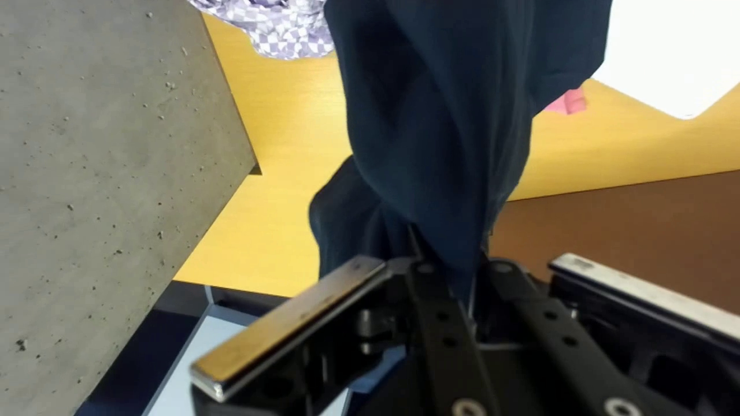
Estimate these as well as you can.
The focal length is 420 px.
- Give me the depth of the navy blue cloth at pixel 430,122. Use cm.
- 13.6 centimetres, roughly.
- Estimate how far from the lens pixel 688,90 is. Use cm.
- Approximately 43.5 centimetres.
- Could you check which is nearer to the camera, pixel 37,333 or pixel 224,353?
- It's pixel 224,353.
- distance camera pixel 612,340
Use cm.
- Looks like 11.3 centimetres.
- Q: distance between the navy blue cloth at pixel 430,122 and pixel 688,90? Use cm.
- Straight line: 43.9 centimetres.
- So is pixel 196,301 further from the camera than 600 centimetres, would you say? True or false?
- False
